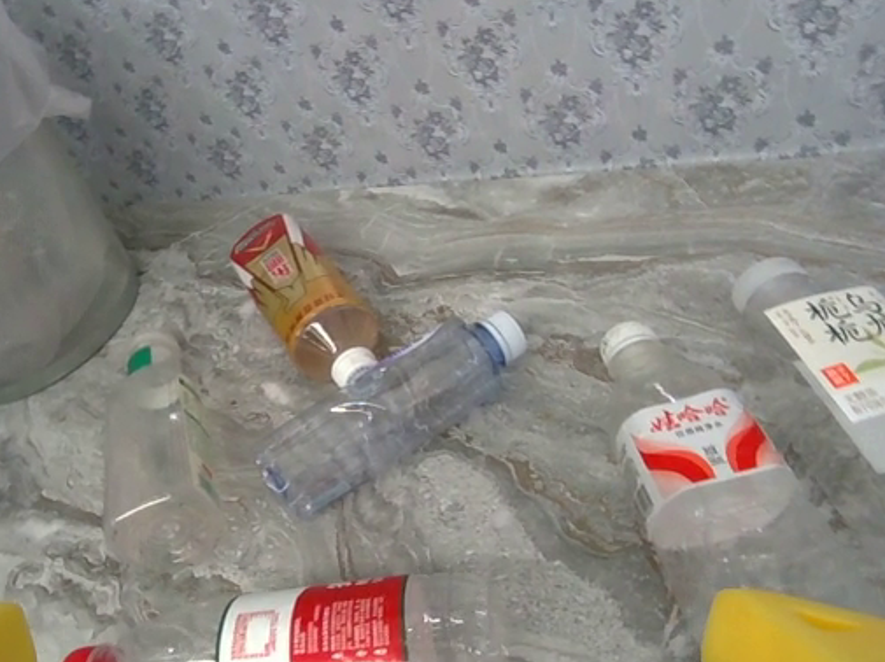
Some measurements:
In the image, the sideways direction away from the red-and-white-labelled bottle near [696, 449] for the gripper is left.
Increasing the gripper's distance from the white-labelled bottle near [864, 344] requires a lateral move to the left.
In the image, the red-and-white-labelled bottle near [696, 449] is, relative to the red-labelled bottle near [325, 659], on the right.
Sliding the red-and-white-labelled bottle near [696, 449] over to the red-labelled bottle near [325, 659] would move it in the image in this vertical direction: down.
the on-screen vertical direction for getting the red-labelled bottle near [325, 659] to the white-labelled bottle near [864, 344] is up
